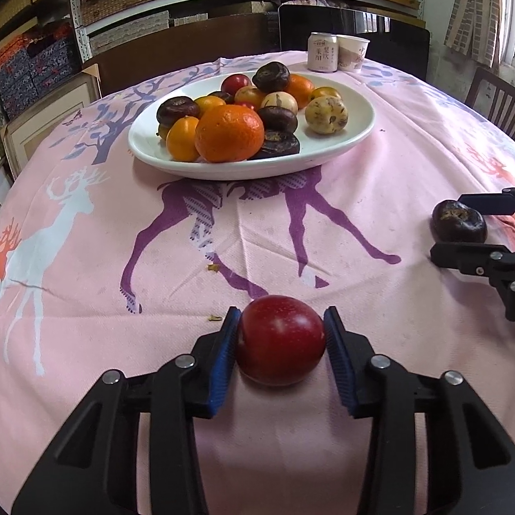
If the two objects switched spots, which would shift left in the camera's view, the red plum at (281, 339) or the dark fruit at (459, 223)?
The dark fruit
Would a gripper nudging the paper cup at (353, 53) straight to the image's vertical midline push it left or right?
Left
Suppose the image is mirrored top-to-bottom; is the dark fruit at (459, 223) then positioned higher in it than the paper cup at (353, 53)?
Yes
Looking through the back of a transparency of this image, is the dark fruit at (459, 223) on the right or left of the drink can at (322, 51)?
Left
